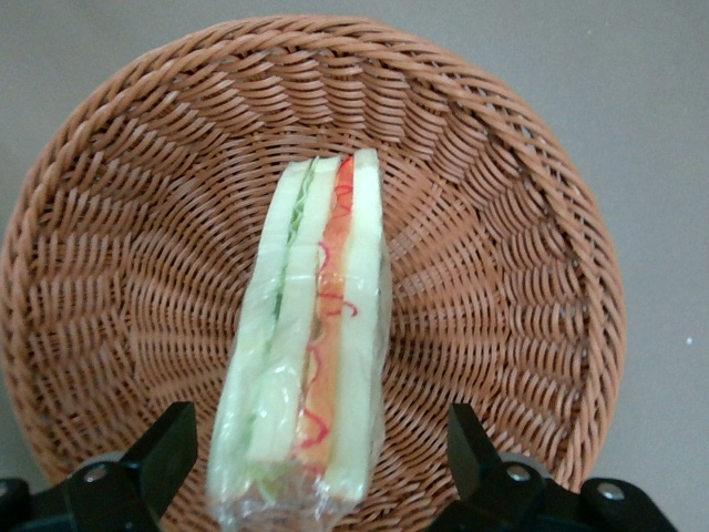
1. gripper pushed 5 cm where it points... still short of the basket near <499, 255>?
Yes
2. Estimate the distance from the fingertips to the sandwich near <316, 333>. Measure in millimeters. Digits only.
36
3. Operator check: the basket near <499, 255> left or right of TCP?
right
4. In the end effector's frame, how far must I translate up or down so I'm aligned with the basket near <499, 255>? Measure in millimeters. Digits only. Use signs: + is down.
-50
